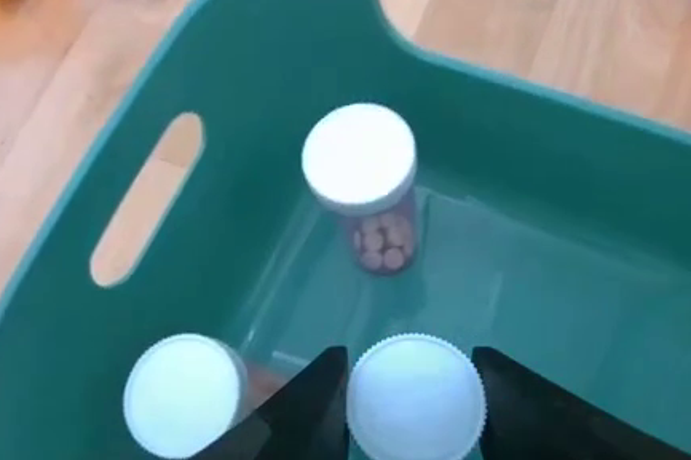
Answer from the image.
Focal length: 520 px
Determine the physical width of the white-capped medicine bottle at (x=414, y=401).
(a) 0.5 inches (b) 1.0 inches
b
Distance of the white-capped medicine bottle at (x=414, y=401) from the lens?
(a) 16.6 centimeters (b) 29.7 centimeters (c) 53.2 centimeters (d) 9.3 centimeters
d
